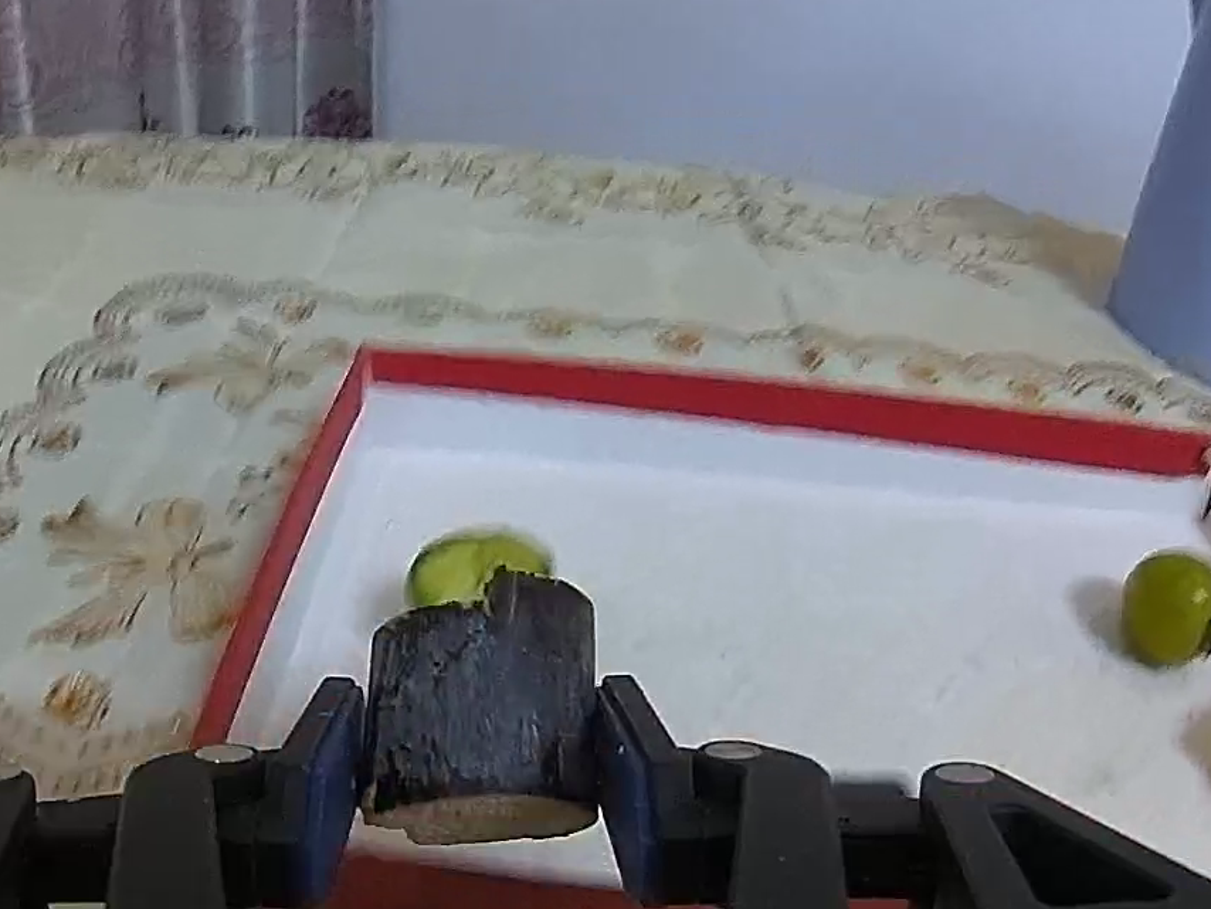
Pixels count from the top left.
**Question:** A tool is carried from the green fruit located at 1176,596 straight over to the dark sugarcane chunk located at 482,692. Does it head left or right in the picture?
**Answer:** Left.

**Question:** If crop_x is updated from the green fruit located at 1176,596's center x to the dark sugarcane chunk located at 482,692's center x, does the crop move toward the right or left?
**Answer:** Left.

